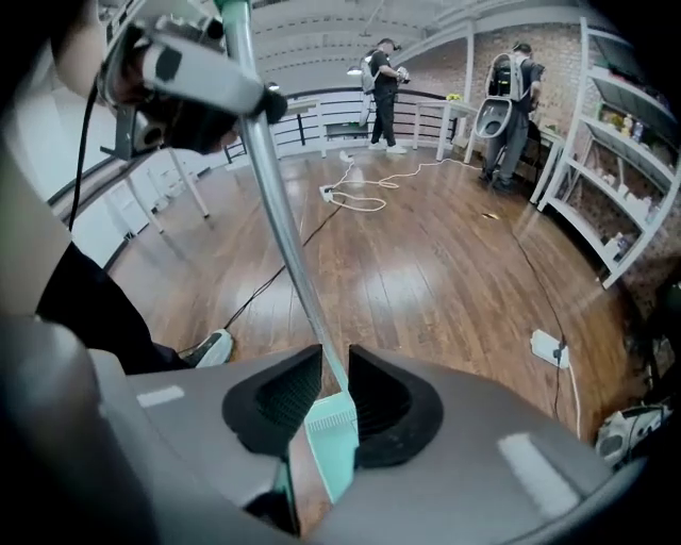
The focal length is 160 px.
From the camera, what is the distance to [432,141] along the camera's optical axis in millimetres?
2062

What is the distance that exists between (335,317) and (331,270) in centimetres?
18.5

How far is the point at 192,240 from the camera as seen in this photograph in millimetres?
863

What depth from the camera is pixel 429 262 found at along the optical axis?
574mm

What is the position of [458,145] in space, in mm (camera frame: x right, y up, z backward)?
(1848, 1987, -1799)

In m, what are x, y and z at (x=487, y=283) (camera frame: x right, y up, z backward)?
(0.556, -0.045, -0.482)

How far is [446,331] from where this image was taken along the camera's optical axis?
40.6 cm

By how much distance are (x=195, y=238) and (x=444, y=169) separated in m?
2.201

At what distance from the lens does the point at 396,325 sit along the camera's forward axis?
44.2 centimetres

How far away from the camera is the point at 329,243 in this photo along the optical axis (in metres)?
0.692

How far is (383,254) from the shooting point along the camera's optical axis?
621 mm

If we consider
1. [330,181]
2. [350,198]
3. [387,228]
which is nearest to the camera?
[387,228]

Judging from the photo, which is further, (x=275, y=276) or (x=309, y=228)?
(x=309, y=228)

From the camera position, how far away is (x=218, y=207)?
44.99 inches

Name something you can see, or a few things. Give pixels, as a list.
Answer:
- metal pole (280, 212)
- white power strip (550, 346)
- pan (334, 436)

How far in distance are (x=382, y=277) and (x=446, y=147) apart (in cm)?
304.9

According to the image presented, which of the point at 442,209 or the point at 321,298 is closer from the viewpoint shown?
the point at 321,298

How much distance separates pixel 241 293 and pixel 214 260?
32.5cm
